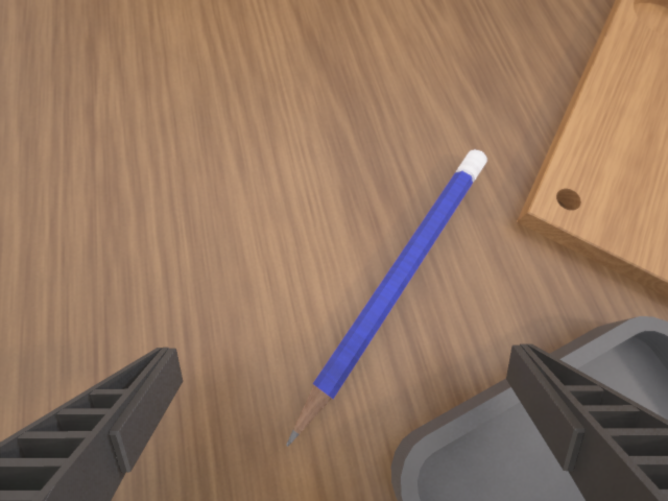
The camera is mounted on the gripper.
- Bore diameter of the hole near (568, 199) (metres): 0.009
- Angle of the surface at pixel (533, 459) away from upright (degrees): 90
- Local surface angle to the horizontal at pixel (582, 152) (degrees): 0
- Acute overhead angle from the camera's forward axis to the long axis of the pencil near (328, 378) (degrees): 30
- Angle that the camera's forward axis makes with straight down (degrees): 21
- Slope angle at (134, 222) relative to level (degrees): 0
